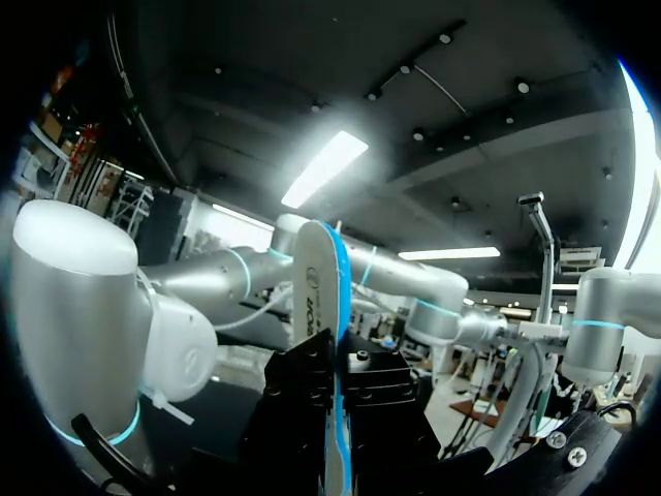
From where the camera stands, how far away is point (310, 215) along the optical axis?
4492 mm

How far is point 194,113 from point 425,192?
3.52 metres

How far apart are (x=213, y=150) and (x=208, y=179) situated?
122.5 centimetres

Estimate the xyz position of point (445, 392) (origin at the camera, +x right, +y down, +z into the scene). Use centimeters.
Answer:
(184.0, 232.8, 280.7)

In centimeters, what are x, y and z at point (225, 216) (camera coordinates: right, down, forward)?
(-258.1, -87.6, 457.6)

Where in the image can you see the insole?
[318,300]

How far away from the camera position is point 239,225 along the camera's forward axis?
4675mm

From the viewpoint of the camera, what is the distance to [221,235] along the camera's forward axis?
4.53 meters

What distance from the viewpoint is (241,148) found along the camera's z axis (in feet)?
9.29

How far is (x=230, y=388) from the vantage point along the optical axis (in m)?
0.61

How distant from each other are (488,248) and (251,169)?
4210mm

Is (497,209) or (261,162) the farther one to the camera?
(261,162)

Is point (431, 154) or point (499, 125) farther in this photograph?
point (431, 154)

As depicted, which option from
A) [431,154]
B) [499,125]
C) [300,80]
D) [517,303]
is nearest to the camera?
[499,125]

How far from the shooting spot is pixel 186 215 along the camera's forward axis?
149.6 centimetres

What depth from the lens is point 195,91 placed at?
170.5 cm

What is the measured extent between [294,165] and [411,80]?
2.13 metres

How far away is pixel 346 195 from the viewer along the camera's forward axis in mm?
3489
